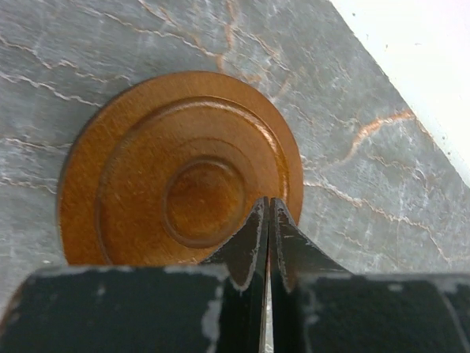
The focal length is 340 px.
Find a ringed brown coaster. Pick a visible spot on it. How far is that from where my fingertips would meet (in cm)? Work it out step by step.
Where the fingertips would meet: pixel (269, 206), depth ≈ 14.9 cm
Ringed brown coaster: pixel (186, 150), depth ≈ 14.0 cm
Forward = object depth − fingertip depth = 14.0 − 14.9 = -0.9 cm
Right of the fingertips ≈ -3.4 cm
Down from the fingertips ≈ -2.4 cm
Total distance = √(forward² + right² + down²) = √((-0.9)² + (-3.4)² + (-2.4)²) = 4.3 cm
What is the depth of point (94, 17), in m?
0.121
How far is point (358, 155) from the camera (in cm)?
22.1
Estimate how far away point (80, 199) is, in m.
0.119
